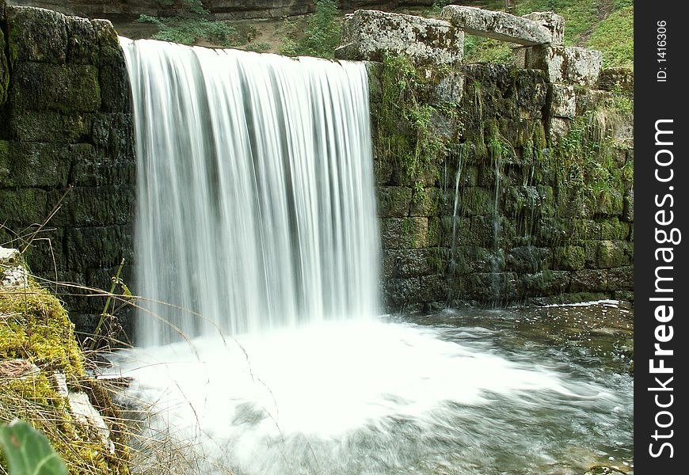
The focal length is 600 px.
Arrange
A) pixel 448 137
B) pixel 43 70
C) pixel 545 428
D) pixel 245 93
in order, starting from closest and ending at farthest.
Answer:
pixel 545 428 → pixel 43 70 → pixel 245 93 → pixel 448 137

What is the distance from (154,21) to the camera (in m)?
15.3

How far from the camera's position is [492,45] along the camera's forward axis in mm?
14008

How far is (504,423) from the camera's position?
12.7 feet

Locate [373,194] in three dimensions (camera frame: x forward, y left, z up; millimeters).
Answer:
(6227, -299, 447)

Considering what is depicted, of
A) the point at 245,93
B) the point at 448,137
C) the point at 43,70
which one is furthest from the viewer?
the point at 448,137

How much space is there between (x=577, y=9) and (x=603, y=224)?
10499 millimetres

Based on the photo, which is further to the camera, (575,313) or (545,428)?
(575,313)

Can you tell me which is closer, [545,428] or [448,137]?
[545,428]

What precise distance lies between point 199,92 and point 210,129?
0.33m

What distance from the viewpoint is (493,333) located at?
19.3 feet

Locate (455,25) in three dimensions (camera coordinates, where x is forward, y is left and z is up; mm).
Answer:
(6594, -1220, 2324)

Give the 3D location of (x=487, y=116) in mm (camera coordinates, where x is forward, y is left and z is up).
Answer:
(6773, -1611, 1361)

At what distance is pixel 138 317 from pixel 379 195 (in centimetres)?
266

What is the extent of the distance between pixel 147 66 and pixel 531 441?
13.2 ft

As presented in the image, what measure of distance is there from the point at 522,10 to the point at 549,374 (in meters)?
13.9

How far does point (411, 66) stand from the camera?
6.38 m

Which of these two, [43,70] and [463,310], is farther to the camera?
[463,310]

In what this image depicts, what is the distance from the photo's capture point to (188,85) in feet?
16.9

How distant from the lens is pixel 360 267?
20.3 ft

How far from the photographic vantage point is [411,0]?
17734mm

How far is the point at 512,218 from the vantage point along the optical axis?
695 centimetres

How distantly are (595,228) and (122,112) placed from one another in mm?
5566
